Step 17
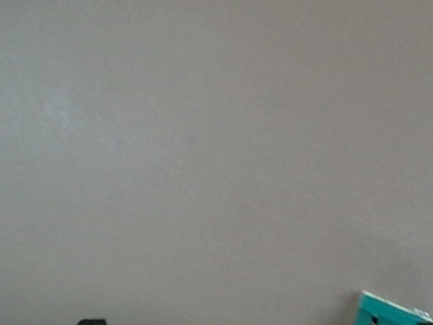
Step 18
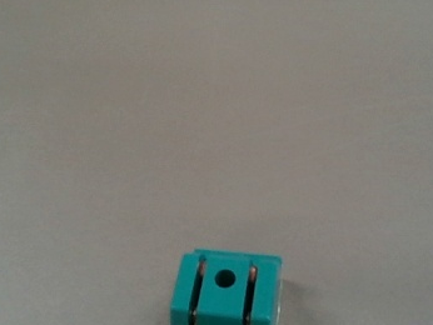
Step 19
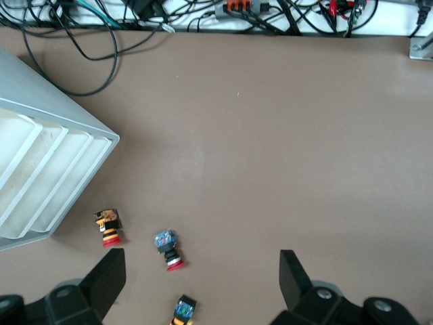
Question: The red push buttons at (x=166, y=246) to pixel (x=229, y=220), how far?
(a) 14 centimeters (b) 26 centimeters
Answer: (a)

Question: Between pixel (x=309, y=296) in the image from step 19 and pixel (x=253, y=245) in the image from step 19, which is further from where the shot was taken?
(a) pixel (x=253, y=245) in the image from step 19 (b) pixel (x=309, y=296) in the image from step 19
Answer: (a)

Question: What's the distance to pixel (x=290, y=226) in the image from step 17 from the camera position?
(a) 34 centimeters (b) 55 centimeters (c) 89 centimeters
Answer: (a)

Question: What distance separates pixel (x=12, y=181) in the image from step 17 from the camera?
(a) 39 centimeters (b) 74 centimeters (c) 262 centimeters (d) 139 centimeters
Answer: (a)

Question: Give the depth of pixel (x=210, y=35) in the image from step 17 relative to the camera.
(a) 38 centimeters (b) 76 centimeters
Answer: (a)

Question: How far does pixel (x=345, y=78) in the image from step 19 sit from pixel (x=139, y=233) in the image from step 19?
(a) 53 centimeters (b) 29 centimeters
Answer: (a)

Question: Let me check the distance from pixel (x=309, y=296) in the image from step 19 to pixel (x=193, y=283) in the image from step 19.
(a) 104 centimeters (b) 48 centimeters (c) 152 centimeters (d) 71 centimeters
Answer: (b)

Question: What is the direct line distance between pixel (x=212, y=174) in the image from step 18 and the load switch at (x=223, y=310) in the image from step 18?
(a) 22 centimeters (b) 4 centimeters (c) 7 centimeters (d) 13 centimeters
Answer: (d)

